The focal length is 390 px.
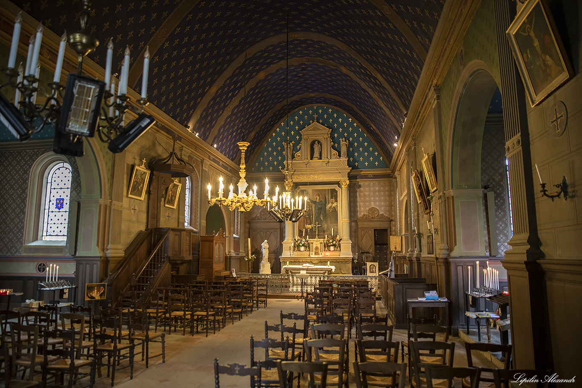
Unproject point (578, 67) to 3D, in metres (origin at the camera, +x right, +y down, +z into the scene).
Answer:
(2.50, -1.10, 3.37)

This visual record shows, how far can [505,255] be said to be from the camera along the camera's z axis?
4688 mm

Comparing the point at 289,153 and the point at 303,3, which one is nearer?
the point at 303,3

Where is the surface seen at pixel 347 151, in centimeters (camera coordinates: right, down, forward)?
(296, -221, 2033)

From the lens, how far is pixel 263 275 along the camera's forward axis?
1617cm

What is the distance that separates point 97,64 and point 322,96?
12.1 m

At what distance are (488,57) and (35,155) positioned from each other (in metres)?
12.6

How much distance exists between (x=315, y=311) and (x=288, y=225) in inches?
473

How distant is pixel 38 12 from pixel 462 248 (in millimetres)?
9295

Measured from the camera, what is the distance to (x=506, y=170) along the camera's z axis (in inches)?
376

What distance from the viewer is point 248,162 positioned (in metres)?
21.0

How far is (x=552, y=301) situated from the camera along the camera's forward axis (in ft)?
12.6

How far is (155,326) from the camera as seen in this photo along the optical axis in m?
8.21

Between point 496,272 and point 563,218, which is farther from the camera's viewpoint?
point 496,272

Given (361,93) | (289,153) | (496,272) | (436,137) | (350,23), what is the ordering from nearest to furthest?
(496,272) < (436,137) < (350,23) < (361,93) < (289,153)

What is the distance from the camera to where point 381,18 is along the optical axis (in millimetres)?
9672

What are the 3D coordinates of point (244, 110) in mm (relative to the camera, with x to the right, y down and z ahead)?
(-2046, -3716, 17172)

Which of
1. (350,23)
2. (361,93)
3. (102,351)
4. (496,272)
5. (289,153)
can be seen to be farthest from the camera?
(289,153)

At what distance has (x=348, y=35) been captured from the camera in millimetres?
12312

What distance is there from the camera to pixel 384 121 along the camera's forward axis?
1608cm

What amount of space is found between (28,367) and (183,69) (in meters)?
9.33

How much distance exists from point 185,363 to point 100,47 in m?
7.24
